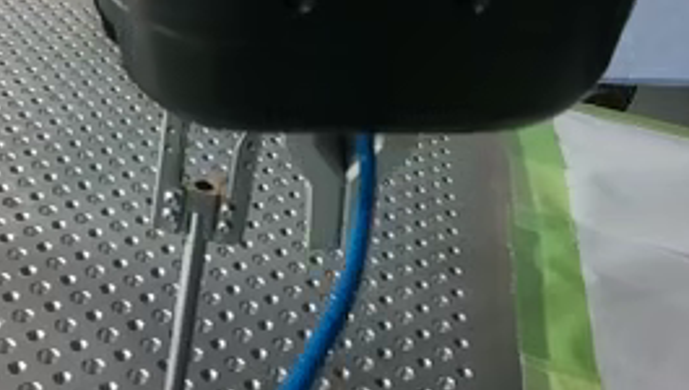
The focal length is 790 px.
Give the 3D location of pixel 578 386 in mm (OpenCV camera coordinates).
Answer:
(116, 95, 405)

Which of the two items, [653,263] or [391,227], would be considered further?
[653,263]

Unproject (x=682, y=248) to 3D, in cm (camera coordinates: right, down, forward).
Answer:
(22.5, 3.6, 55.1)

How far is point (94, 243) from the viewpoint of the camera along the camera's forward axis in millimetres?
407

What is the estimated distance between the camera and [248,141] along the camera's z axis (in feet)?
0.82

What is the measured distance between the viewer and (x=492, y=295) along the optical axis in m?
0.45

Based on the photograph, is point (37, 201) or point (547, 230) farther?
point (547, 230)

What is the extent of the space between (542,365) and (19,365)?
0.25 meters

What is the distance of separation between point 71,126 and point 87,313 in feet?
0.56

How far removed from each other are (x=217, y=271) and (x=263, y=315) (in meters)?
0.04

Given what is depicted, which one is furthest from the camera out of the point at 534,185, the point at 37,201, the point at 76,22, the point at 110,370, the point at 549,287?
the point at 76,22

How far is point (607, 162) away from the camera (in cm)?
62.6

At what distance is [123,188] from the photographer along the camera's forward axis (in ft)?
1.49

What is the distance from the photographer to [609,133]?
2.207 ft

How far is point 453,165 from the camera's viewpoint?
566 mm

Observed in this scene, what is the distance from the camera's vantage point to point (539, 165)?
59.2cm

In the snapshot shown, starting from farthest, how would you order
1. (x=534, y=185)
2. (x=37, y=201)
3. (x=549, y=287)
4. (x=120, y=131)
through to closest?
(x=534, y=185) > (x=120, y=131) > (x=549, y=287) > (x=37, y=201)

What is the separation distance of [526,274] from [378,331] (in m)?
0.12

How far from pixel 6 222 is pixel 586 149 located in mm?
436

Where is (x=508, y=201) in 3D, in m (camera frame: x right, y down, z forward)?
(0.109, 0.004, 0.539)

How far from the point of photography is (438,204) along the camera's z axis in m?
0.52

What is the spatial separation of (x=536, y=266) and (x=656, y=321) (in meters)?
0.07

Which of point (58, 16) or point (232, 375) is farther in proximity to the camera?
point (58, 16)
